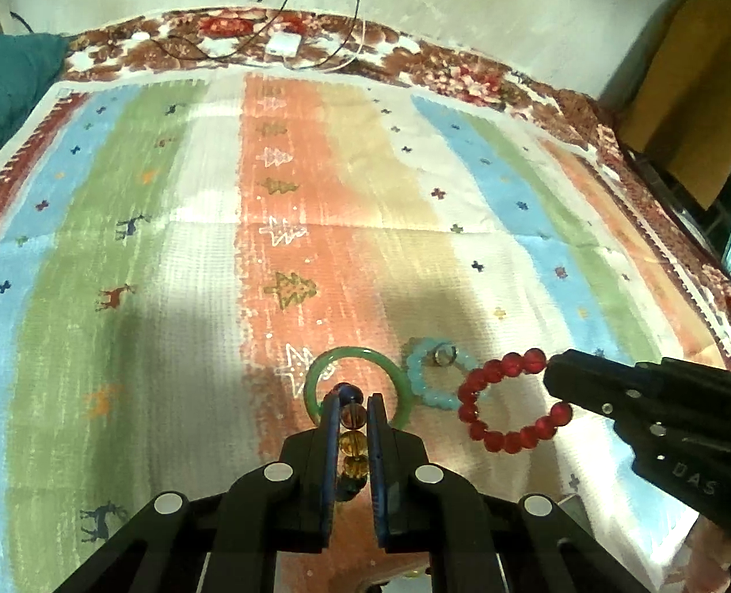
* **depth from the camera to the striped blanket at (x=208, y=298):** 24.7 centimetres.
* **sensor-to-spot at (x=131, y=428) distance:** 17.2 centimetres.
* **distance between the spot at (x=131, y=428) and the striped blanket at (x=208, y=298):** 11.3 centimetres.
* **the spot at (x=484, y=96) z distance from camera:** 77.6 centimetres.
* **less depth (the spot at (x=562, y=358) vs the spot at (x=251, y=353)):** The spot at (x=562, y=358).
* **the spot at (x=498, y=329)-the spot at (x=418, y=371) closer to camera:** The spot at (x=418, y=371).
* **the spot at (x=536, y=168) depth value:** 60.3 centimetres.
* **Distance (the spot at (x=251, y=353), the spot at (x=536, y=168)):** 62.9 centimetres.
